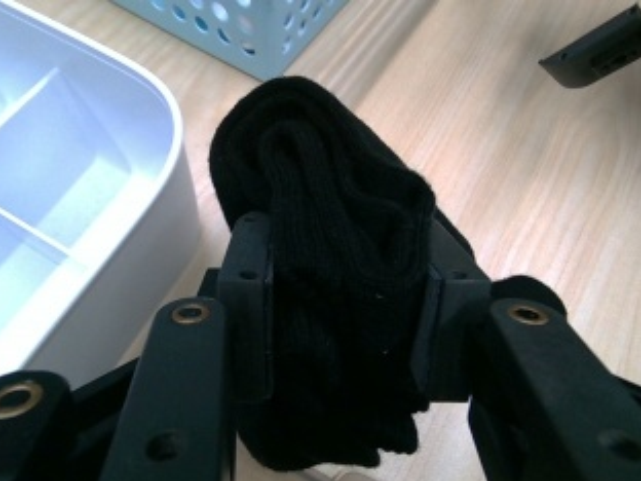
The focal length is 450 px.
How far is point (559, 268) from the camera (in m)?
0.217
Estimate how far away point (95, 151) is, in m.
0.216
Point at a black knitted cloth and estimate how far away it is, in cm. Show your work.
Pixel: (305, 169)
Endpoints: (311, 83), (353, 463)
Size in the image = sqrt((353 - 311)**2 + (463 - 83)**2) = 382 px
Actual size ~ 7.8 cm
Distance from the camera = focal length * actual size / size in the image = 450 * 7.8 / 382 = 9.2 cm
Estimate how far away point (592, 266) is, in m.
0.218
